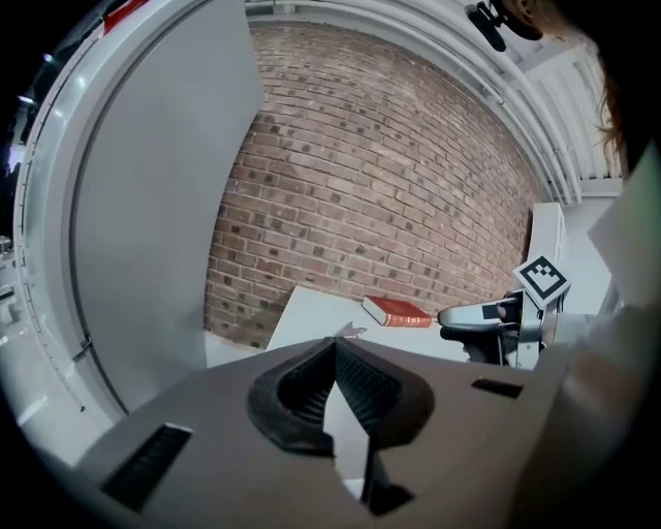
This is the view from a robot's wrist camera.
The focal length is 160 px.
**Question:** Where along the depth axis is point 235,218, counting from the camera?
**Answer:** about 0.576 m

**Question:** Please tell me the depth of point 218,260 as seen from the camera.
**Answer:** about 0.593 m

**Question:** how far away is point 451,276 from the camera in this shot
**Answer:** about 0.738 m

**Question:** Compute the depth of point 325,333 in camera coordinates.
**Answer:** about 0.367 m

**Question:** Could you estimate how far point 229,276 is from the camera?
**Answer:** about 0.610 m

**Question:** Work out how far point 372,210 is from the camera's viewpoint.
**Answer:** about 0.635 m

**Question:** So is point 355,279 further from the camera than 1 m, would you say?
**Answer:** nope

